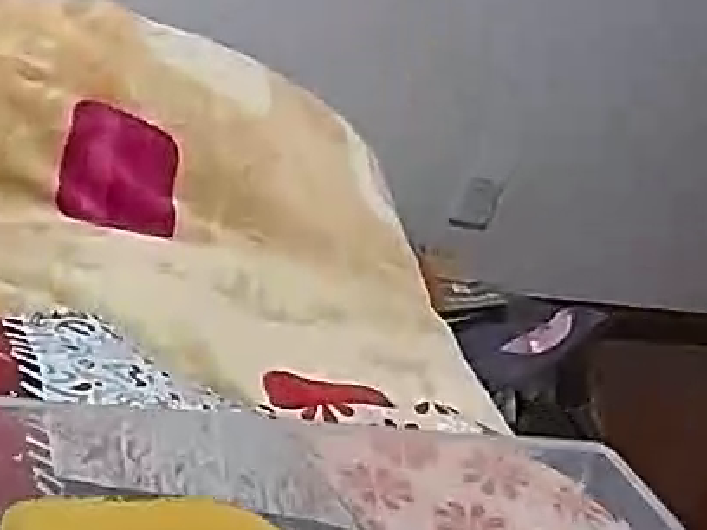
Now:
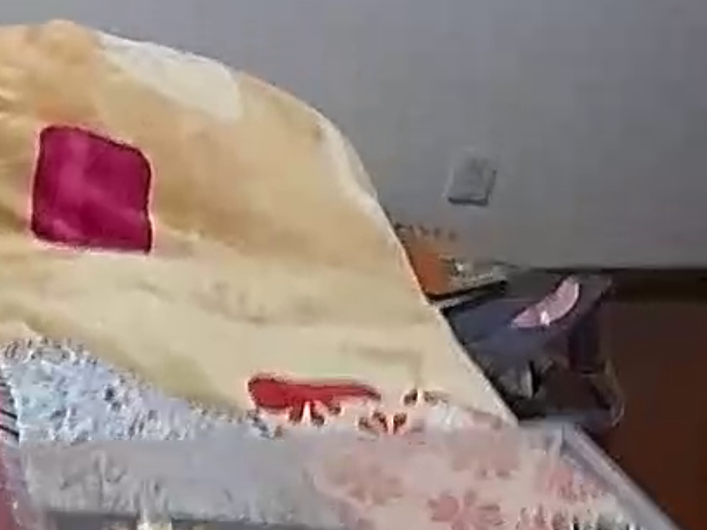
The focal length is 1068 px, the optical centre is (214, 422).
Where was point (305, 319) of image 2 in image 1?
[322, 320]
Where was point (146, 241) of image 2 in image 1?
[169, 226]
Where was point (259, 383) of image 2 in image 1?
[274, 378]
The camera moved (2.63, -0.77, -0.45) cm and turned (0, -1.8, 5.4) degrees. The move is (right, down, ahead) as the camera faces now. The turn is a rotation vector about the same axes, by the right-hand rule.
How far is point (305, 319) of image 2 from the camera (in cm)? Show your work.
Same point in image 1: (322, 320)
Lens distortion: small
Without the rotation = (322, 320) rotated by (0, 1.8, -5.4) degrees = (346, 308)
Disparity in x = 346 − 305 = 41 px
Pixels from centre = 346 − 214 = 132 px
Depth = (focal length × move right − pixels from centre × move ahead) ÷ disparity = (1068 × 2.63 − 132 × (-0.45)) ÷ 41 = (2808.84 − (-59.4)) ÷ 41 = 2868.24 ÷ 41 = 70.0 cm
